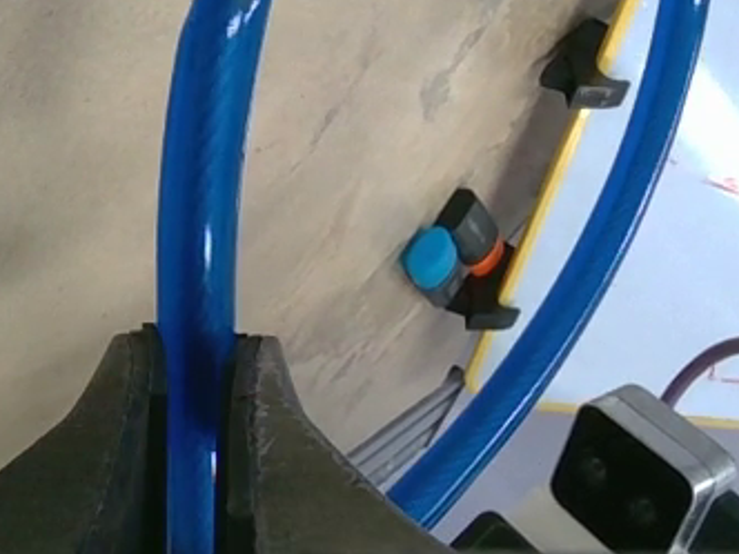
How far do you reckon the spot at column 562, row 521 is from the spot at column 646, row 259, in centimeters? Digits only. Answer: 25.3
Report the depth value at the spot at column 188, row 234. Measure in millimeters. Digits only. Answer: 127
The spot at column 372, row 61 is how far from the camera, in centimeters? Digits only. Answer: 29.3
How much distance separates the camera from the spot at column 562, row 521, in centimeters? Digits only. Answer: 32.5
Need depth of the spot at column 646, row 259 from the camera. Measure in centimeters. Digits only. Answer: 54.4
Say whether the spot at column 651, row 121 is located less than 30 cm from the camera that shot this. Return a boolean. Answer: true
